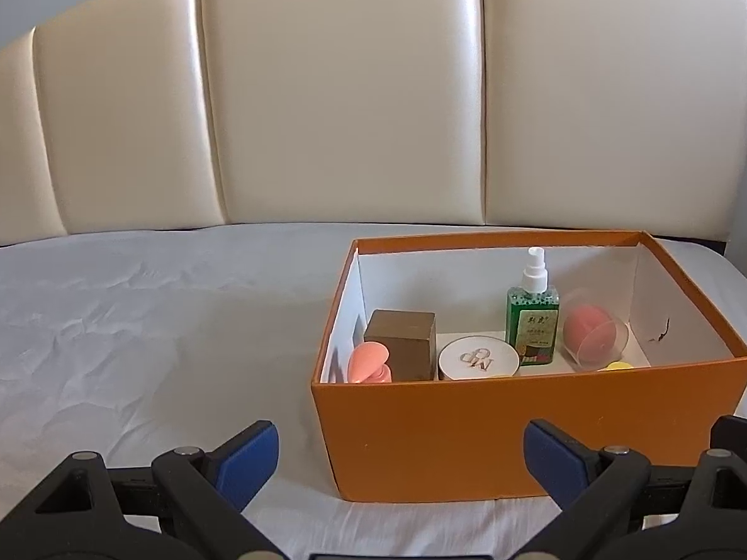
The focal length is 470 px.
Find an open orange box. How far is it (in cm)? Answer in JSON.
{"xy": [461, 435], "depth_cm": 27.5}
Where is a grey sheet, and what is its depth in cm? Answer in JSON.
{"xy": [84, 348], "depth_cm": 50.0}
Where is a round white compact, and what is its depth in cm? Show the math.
Pixel: (479, 358)
Endpoints: (438, 360), (517, 354)
Size in the image = √((517 − 438)² + (360 − 354)²) = 79 px
True size ≈ 7.0 cm
Depth = focal length × true size ÷ size in the image = 470 × 7.0 ÷ 79 = 41.6 cm
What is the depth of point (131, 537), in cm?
6.0
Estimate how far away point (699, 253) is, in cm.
64.2
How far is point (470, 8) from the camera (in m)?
0.561
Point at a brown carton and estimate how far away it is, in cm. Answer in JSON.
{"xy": [405, 336], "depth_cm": 39.1}
